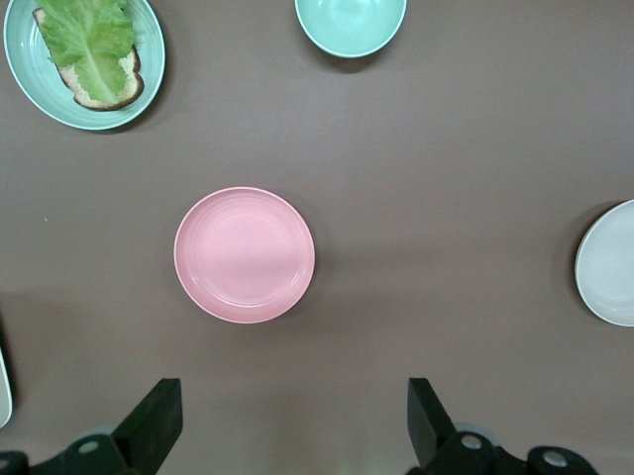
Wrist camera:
Q: I want to know how far point <208, 220> is from point <50, 409>. [centimetres] Digits only.
A: 40.7
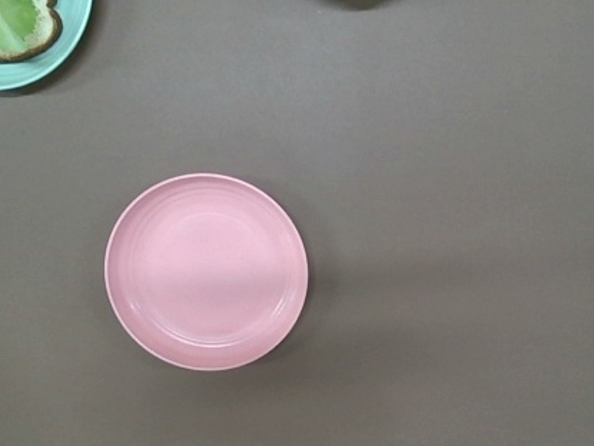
Q: I want to know how far point <82, 53> is from point <317, 396>. [centimetres] Digits only.
A: 41.4
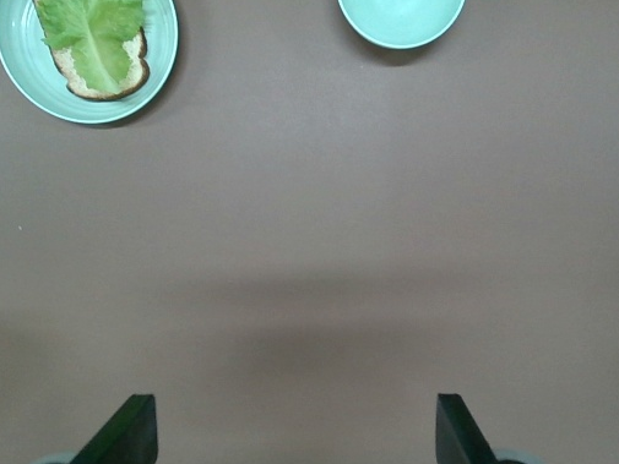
Q: I want to know how far point <267, 307> is from point <267, 377>. [centimetres] Digits only.
A: 8.8
